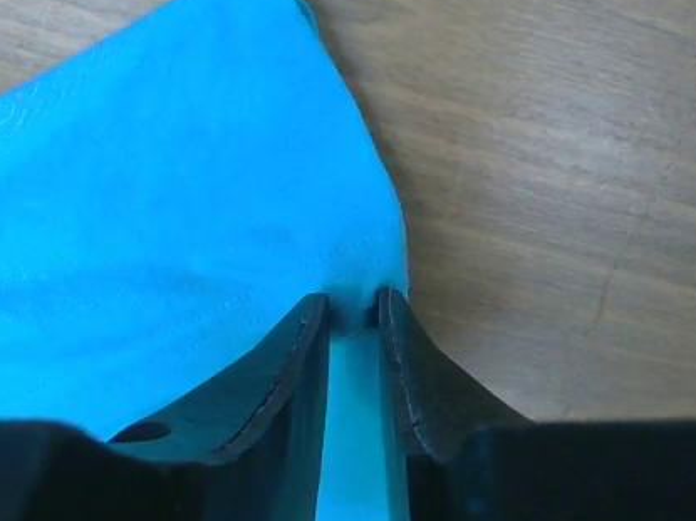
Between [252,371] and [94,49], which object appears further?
[94,49]

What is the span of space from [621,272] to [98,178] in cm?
13.2

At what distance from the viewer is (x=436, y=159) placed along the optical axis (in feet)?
0.53

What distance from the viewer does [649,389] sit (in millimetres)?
170

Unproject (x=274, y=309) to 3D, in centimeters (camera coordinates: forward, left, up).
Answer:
(17.0, 1.9, -1.2)

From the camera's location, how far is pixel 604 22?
0.15 meters

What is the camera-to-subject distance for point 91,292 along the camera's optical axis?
6.79 inches

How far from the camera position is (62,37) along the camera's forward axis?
0.17m

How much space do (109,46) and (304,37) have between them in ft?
0.15

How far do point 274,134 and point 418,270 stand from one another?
5.0 centimetres

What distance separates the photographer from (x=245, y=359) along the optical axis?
0.10 m

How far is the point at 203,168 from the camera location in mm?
162

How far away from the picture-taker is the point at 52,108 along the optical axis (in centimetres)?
16.1

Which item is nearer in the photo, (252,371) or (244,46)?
(252,371)

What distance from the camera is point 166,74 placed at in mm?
156

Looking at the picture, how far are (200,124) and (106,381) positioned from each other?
7.2 cm

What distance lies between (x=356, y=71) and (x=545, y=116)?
47 millimetres

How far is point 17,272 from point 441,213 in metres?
0.11

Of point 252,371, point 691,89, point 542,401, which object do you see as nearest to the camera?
point 252,371

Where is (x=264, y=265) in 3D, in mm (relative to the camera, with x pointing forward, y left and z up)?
(167, 21, -1)

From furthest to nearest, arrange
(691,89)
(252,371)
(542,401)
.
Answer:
(542,401)
(691,89)
(252,371)

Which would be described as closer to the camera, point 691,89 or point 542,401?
point 691,89

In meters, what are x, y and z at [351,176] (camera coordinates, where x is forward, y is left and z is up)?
(0.159, -0.001, 0.020)
